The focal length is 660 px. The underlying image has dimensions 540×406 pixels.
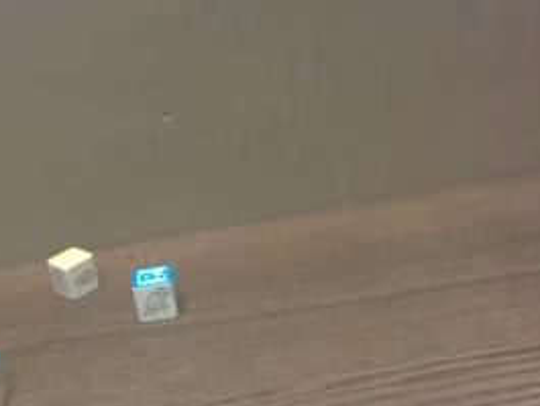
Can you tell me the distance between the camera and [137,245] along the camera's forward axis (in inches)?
23.91

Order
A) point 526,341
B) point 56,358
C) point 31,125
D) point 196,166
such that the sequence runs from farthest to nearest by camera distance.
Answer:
point 196,166
point 31,125
point 56,358
point 526,341

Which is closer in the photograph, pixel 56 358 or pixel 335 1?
pixel 56 358

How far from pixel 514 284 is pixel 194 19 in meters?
0.312

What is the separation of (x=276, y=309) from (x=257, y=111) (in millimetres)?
192

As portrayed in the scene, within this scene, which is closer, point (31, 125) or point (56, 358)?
point (56, 358)

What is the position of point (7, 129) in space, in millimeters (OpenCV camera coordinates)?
(-231, -67, 559)

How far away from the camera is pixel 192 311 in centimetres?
48.9

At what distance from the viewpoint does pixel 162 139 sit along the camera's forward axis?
586 mm

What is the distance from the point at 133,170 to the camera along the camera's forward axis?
59.2 centimetres

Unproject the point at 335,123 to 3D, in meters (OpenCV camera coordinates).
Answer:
(0.052, -0.068, 0.608)

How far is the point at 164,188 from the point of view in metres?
0.603

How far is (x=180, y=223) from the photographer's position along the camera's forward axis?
24.31 inches

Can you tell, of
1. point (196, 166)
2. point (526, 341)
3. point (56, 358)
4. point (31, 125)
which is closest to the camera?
point (526, 341)

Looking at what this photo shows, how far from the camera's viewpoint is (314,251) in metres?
0.555

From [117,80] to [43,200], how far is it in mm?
130

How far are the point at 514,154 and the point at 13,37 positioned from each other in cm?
44.8

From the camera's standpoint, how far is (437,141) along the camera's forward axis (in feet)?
2.070

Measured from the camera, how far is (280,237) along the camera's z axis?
0.588 m

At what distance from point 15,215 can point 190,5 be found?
0.243 metres

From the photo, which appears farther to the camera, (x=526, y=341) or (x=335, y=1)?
(x=335, y=1)

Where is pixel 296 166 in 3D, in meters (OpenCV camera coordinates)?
(0.020, -0.032, 0.616)

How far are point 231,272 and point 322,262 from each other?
72 millimetres
